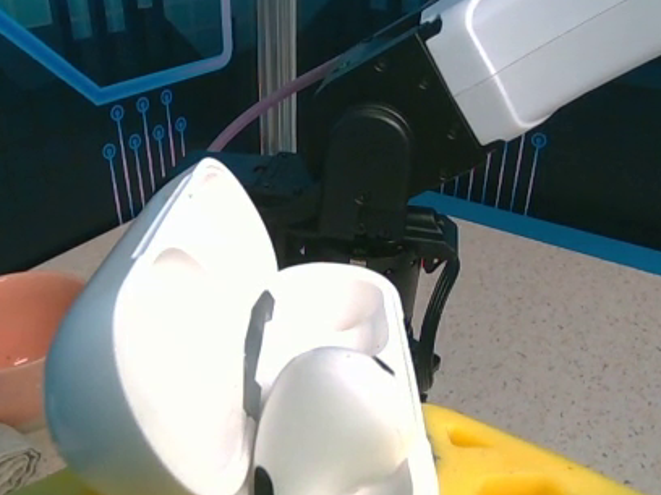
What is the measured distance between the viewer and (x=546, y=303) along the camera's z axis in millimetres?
596

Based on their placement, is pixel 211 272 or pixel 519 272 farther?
pixel 519 272

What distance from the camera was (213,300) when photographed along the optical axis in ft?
0.237

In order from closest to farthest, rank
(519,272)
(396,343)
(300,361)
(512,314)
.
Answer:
1. (300,361)
2. (396,343)
3. (512,314)
4. (519,272)

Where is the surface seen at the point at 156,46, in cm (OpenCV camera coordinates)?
(-19.7, -22.8, 69.7)

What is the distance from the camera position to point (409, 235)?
28.1 cm

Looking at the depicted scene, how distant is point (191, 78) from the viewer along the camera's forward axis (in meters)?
0.758

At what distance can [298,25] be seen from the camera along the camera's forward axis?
0.831m

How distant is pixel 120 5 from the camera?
0.642 m

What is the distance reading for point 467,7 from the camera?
0.722 feet

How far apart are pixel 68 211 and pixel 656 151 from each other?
624 millimetres

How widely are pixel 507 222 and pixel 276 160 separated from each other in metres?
0.511

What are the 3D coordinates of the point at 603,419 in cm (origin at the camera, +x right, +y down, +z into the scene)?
(19.9, 12.5, 46.8)

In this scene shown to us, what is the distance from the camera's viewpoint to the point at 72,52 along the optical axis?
612 mm

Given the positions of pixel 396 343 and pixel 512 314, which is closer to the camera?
pixel 396 343

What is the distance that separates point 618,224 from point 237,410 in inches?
28.77

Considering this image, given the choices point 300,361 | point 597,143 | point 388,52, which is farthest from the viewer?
point 597,143

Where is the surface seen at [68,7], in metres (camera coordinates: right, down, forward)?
(-0.255, -0.234, 0.594)

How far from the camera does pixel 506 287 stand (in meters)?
0.617

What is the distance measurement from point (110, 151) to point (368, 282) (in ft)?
2.127

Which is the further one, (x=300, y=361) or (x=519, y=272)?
(x=519, y=272)

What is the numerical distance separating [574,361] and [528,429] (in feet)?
0.308

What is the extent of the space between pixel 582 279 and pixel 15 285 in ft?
1.693
